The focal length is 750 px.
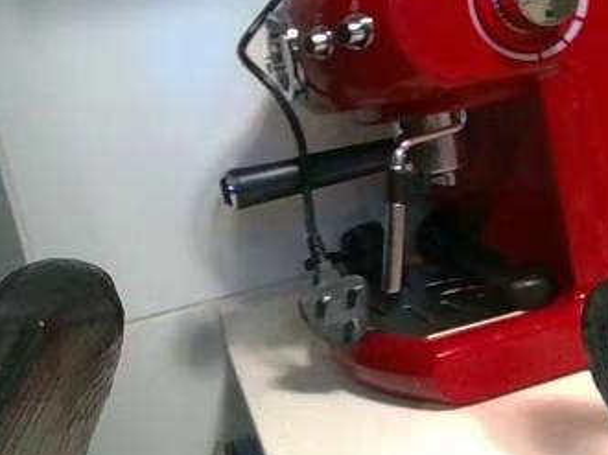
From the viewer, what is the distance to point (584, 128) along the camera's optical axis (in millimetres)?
445

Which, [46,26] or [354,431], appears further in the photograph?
[46,26]

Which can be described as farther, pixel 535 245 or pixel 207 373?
pixel 207 373

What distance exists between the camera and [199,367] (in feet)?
2.088

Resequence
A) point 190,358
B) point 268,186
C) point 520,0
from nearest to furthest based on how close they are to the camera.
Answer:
1. point 520,0
2. point 268,186
3. point 190,358

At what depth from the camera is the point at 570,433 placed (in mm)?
385

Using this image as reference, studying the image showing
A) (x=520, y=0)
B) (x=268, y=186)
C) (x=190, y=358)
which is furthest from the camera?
(x=190, y=358)

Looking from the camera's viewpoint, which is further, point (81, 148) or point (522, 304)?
point (81, 148)

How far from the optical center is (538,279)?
1.545ft

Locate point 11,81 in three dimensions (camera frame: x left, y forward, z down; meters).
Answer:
(0.225, 0.574, -0.112)

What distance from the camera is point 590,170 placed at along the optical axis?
449mm

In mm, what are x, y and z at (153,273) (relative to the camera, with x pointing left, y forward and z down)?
(124, 618, 38)

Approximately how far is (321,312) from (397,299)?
50mm

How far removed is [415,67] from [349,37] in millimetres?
40

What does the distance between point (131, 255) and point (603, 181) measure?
14.24 inches

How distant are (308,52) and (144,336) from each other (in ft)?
0.961

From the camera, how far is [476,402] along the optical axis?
445mm

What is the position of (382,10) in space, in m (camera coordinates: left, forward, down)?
(-0.042, 0.406, -0.118)

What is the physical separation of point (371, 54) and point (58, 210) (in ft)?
0.988

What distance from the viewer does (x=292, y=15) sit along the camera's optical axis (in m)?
0.463

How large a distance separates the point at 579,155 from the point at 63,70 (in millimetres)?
384

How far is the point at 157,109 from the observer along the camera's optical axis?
601mm

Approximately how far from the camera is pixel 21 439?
0.227 ft
